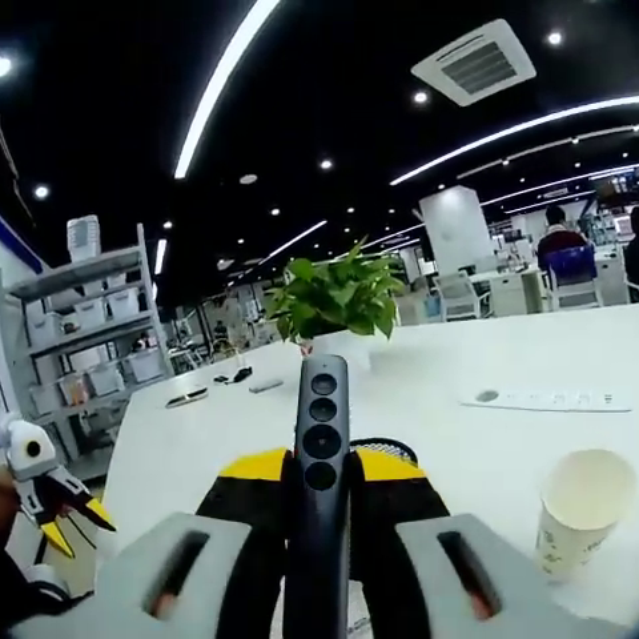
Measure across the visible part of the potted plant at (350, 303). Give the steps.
Physical size ≈ 27.5 cm
Edges: (294, 278), (393, 323)
Apparent size = sqrt((393 - 294)^2 + (323 - 278)^2) = 109 px
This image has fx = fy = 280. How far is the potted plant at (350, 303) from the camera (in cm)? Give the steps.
Distance = focal length * physical size / apparent size = 280 * 27.5 / 109 = 70.6 cm
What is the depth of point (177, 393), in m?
1.070
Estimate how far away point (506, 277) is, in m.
2.342
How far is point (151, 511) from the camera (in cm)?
28.6
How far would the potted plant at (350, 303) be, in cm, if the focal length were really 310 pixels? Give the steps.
Distance = focal length * physical size / apparent size = 310 * 27.5 / 109 = 78.2 cm
